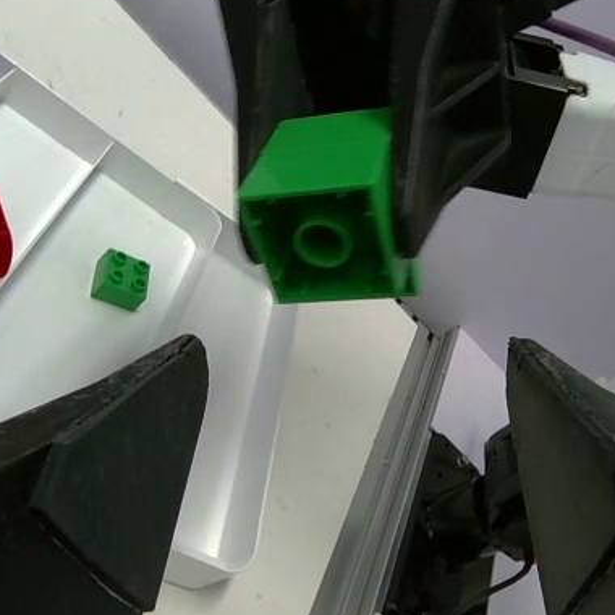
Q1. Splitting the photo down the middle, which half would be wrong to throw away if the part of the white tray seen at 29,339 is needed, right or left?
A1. left

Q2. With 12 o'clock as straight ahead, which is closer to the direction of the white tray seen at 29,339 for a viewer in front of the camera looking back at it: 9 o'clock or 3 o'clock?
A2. 3 o'clock

